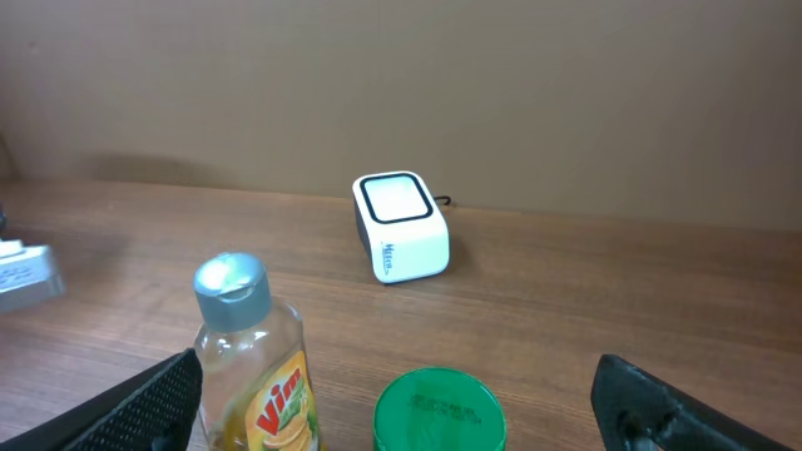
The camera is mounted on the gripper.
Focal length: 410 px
Q: Would pushing the green-lidded jar to the left, as seen from the camera, move it toward the bottle near (257, 400)?
A: yes
Q: From the camera's perspective, if the gripper moves sideways to knock the bottle near (257, 400) aside, is the gripper side closest to the bottle near (257, 400) its left or right?
A: left
